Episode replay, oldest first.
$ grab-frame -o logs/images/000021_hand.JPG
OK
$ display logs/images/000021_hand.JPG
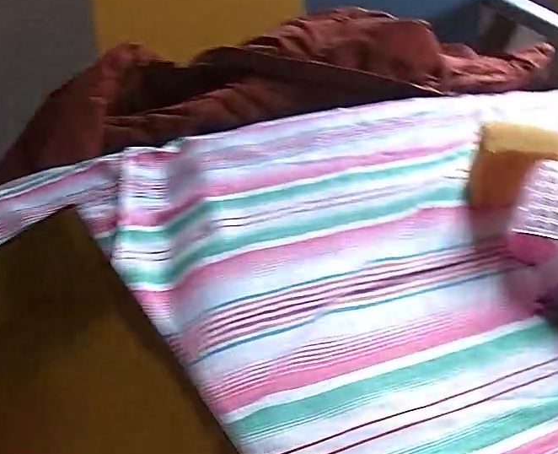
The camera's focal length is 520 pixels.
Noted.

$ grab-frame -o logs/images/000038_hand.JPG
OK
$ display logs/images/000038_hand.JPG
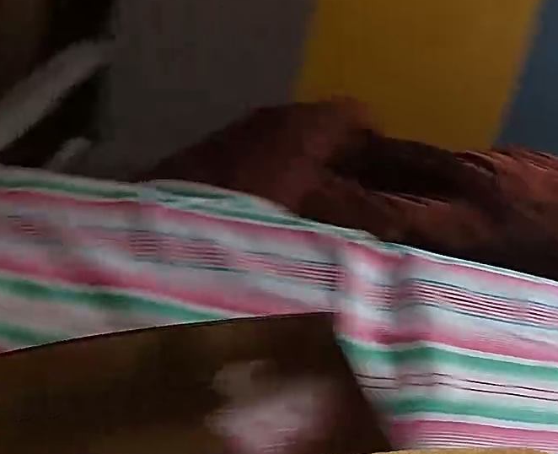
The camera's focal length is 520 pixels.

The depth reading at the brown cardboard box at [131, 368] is 291 mm.
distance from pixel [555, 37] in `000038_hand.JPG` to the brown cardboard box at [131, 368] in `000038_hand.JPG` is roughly 908 mm
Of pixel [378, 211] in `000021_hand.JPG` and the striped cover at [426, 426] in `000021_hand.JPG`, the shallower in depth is the striped cover at [426, 426] in `000021_hand.JPG`.
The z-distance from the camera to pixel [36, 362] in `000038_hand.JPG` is 270 mm.
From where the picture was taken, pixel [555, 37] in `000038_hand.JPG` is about 829 mm away.
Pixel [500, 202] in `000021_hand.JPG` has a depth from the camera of 350 mm.
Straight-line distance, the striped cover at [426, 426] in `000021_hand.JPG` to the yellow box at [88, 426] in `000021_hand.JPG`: 175 mm.
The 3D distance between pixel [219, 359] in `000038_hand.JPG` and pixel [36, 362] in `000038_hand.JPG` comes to 111 mm.
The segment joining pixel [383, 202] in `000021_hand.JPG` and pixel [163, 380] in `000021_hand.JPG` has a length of 195 mm.
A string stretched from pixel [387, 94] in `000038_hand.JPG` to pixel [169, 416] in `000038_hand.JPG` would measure 752 mm.
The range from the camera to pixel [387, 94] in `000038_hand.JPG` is 908 mm.
